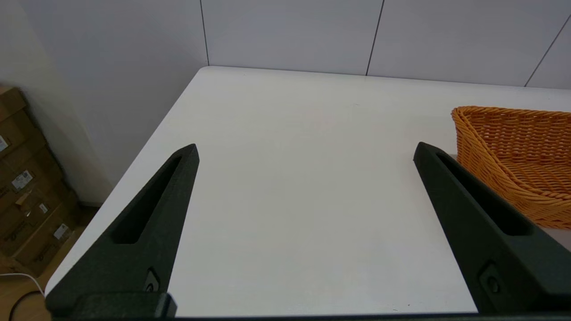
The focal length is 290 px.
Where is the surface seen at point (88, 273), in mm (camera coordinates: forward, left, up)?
(64, 45, -24)

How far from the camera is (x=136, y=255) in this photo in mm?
69

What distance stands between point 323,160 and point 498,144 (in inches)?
11.33

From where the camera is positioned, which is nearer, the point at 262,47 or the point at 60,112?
the point at 262,47

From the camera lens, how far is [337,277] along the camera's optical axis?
307mm

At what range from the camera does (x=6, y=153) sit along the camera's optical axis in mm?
814

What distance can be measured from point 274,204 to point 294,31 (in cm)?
43.1

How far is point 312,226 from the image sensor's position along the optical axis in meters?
0.354

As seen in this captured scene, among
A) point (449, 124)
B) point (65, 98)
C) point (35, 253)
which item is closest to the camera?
point (449, 124)

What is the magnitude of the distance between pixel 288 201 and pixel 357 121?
0.244 metres

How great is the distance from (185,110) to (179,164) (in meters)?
0.464

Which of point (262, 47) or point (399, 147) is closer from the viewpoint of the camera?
point (399, 147)

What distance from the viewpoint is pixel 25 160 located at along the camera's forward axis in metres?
0.869

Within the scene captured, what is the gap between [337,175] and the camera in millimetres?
426

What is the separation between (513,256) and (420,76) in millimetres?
721

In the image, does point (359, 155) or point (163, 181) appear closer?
point (163, 181)

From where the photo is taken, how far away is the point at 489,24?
61.4 centimetres

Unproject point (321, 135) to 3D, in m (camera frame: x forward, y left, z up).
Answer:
(0.498, -0.054, 0.050)

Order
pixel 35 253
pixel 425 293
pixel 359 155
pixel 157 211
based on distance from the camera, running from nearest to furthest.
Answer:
pixel 157 211
pixel 425 293
pixel 359 155
pixel 35 253

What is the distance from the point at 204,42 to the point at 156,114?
26.3 cm

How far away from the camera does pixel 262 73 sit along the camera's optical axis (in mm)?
668

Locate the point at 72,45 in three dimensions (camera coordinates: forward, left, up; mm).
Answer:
(681, 521, 284)

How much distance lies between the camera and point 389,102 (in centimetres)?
60.5
